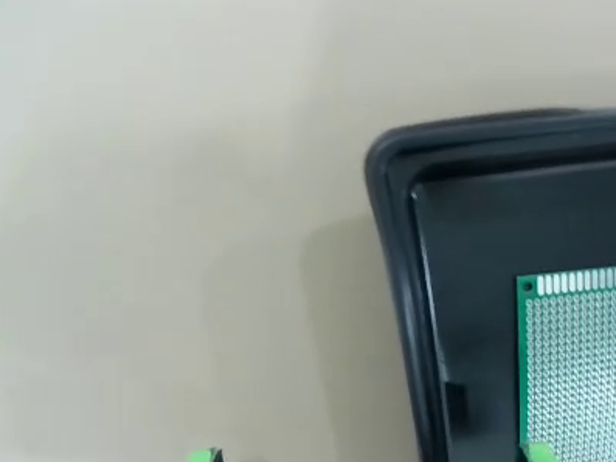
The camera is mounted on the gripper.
Along the camera's viewing axis, point column 255, row 109 is 0.155 m out.
Along the camera's viewing axis, point column 239, row 425 is 0.166 m out.
Along the camera's viewing axis, the glossy black tray at column 401, row 298 is 0.126 m out.
